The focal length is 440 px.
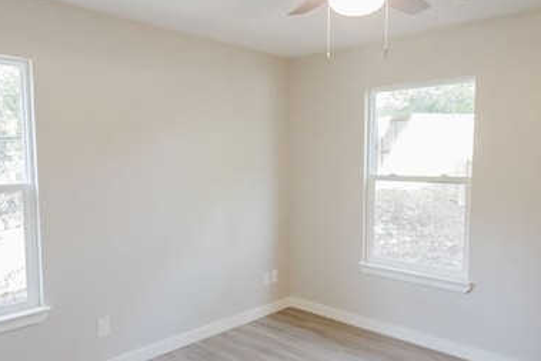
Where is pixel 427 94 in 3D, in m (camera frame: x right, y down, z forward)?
(1.24, -0.67, 3.54)

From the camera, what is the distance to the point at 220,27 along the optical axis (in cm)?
334

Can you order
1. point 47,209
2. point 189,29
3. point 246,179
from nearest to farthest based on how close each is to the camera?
1. point 47,209
2. point 189,29
3. point 246,179

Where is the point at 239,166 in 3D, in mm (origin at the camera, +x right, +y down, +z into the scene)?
(-280, -123, 3959)

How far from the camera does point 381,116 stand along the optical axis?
3.84m

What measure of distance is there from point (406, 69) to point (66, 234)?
2783 mm

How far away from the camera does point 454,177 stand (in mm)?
3390

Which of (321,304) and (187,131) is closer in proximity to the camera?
(187,131)

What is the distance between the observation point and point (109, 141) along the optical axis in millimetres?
3024

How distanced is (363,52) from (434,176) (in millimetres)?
1213

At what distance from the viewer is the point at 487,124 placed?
317 centimetres

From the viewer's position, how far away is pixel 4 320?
255 centimetres

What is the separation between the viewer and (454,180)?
133 inches

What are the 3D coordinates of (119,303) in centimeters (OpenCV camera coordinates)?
(-108, 88, 311)

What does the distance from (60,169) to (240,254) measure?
1770mm

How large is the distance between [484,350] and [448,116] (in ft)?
5.76

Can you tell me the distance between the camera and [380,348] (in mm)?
3466

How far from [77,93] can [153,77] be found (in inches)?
23.6

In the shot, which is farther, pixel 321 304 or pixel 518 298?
pixel 321 304

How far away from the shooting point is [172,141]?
11.2ft

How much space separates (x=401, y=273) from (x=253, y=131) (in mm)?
1787

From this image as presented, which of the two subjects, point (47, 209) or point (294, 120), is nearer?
point (47, 209)

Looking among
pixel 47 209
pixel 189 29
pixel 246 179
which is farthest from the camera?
pixel 246 179
